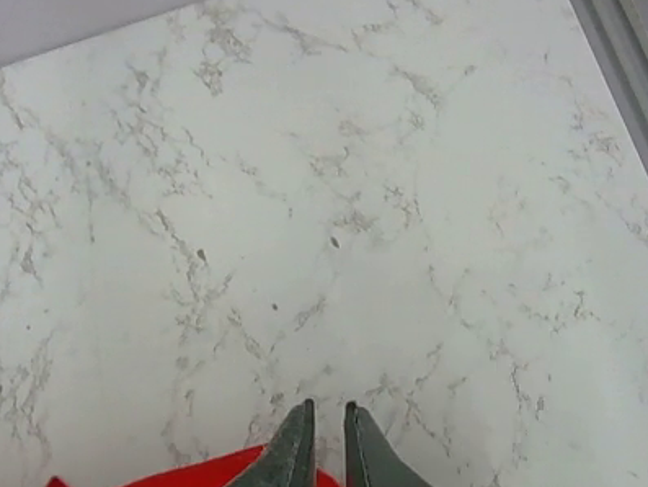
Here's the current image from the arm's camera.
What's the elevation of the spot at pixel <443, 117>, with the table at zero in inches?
0.0 in

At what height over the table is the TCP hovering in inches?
14.5 in

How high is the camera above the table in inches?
20.2 in

